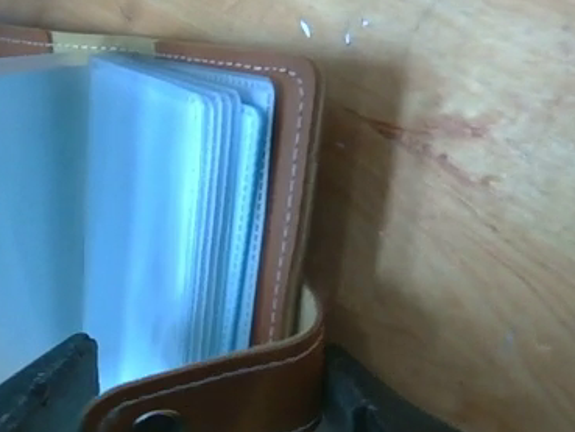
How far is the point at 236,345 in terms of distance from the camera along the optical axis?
0.456 feet

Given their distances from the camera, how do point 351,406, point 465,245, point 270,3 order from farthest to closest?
point 270,3 → point 465,245 → point 351,406

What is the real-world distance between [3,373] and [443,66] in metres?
0.127

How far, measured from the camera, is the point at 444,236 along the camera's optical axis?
129mm

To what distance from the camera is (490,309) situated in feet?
0.411

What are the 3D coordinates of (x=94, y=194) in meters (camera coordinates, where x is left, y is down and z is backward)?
(0.047, -0.005, -0.161)

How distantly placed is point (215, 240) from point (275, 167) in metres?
0.020

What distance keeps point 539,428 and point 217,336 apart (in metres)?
0.065

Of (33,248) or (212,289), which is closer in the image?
(212,289)

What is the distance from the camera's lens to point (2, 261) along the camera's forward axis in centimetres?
15.9

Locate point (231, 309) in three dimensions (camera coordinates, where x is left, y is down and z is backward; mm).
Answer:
(12, 20, -138)

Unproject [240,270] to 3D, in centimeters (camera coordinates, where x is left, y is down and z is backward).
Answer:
(1.0, 1.1, -13.6)

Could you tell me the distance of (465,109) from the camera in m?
0.123

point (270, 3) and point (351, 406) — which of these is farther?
point (270, 3)

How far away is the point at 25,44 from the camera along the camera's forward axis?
18.8 cm

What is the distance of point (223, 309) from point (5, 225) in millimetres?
61

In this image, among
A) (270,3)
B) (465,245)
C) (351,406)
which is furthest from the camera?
(270,3)

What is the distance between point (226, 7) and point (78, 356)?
0.084 m

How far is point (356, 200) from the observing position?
5.54 inches

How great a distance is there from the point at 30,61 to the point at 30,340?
0.227 feet

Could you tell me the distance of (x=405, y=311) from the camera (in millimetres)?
137

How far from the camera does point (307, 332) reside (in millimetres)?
123

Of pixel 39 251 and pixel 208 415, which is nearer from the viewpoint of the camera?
pixel 208 415
